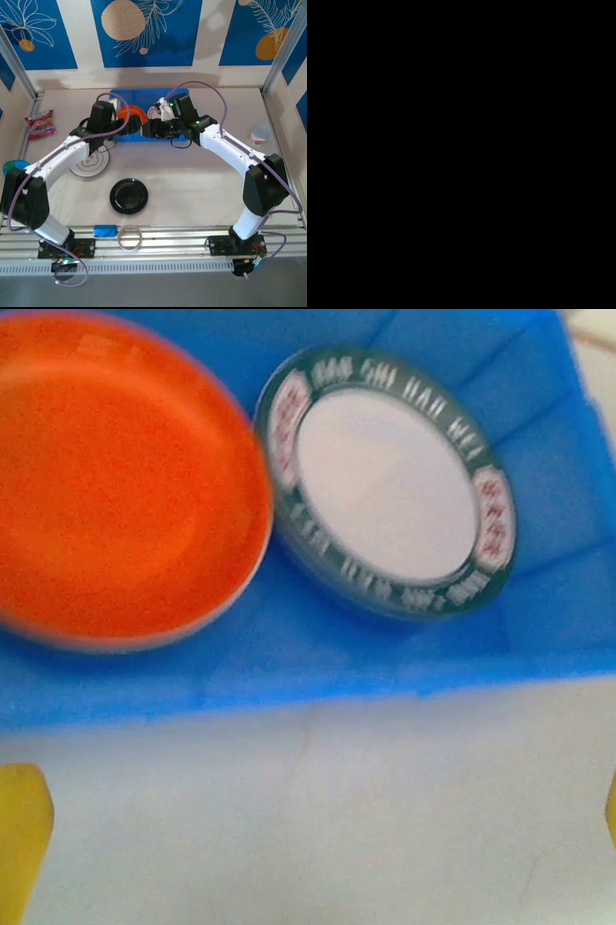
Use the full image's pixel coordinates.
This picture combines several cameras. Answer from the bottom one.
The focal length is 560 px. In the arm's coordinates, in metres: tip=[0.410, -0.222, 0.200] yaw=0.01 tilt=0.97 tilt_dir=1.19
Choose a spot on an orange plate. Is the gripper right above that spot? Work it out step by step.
Orange plate: pixel (78, 472)
Spot straight below the gripper: (126, 814)
Error right in the picture ≈ -0.045 m
Error up in the picture ≈ 0.136 m
Picture right, in the arm's axes = (cos(yaw), sin(yaw)) = (cos(0.01), sin(0.01)) = (1.000, 0.010)
Picture up, in the arm's axes = (-sin(yaw), cos(yaw)) = (-0.010, 1.000)
Move = error right · picture right + error up · picture up = -0.045 · (1.000, 0.010) + 0.136 · (-0.010, 1.000) = (-0.046, 0.136) m
Goal = tip + move = (0.410, -0.222) + (-0.046, 0.136) = (0.364, -0.086) m
Distance to move = √((-0.046)² + 0.136²) = 0.144 m
Lined up (within 0.02 m)? 0.144 ≥ 0.02, so no
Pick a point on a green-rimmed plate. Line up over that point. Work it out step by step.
Green-rimmed plate: pixel (385, 483)
Spot straight below the gripper: (126, 814)
Error right in the picture ≈ 0.125 m
Error up in the picture ≈ 0.190 m
Picture right, in the arm's axes = (cos(yaw), sin(yaw)) = (cos(0.01), sin(0.01)) = (1.000, 0.010)
Picture up, in the arm's axes = (-sin(yaw), cos(yaw)) = (-0.010, 1.000)
Move = error right · picture right + error up · picture up = 0.125 · (1.000, 0.010) + 0.190 · (-0.010, 1.000) = (0.123, 0.191) m
Goal = tip + move = (0.410, -0.222) + (0.123, 0.191) = (0.533, -0.031) m
Distance to move = √(0.123² + 0.191²) = 0.227 m
Lined up already (within 0.02 m)? 0.227 ≥ 0.02, so no
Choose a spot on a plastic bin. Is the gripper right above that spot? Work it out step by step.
Plastic bin: pixel (573, 600)
Spot straight below the gripper: (126, 814)
Error right in the picture ≈ 0.229 m
Error up in the picture ≈ 0.117 m
Picture right, in the arm's axes = (cos(yaw), sin(yaw)) = (cos(0.01), sin(0.01)) = (1.000, 0.010)
Picture up, in the arm's axes = (-sin(yaw), cos(yaw)) = (-0.010, 1.000)
Move = error right · picture right + error up · picture up = 0.229 · (1.000, 0.010) + 0.117 · (-0.010, 1.000) = (0.228, 0.119) m
Goal = tip + move = (0.410, -0.222) + (0.228, 0.119) = (0.638, -0.103) m
Distance to move = √(0.228² + 0.119²) = 0.257 m
Lined up (within 0.02 m)? 0.257 ≥ 0.02, so no
